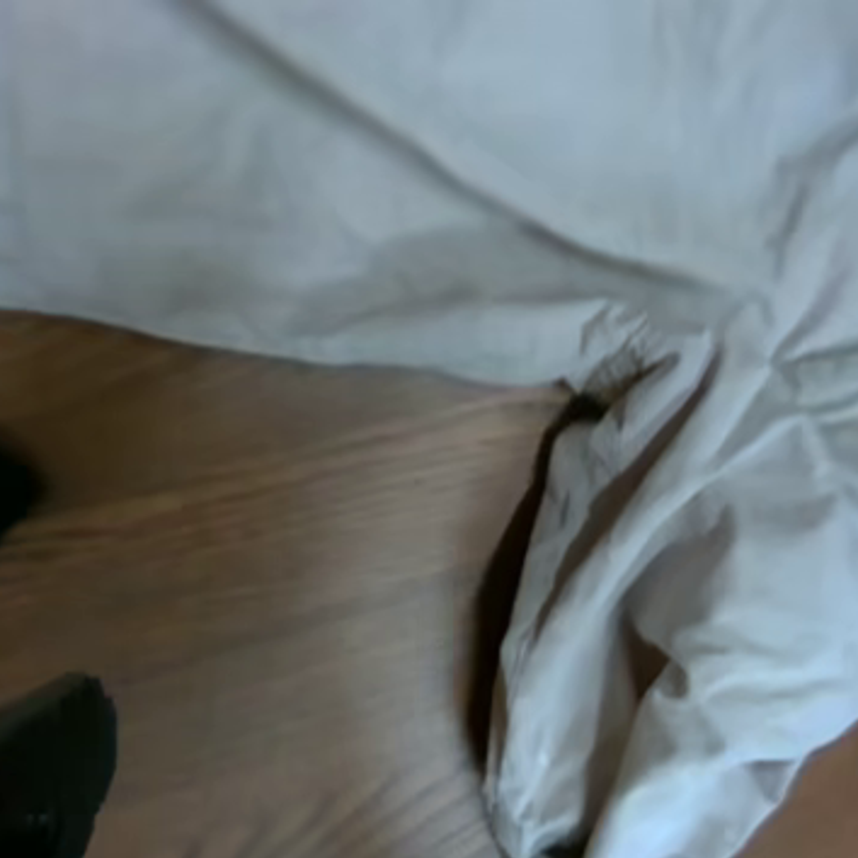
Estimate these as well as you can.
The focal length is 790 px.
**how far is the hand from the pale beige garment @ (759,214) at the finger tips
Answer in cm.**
32.6 centimetres

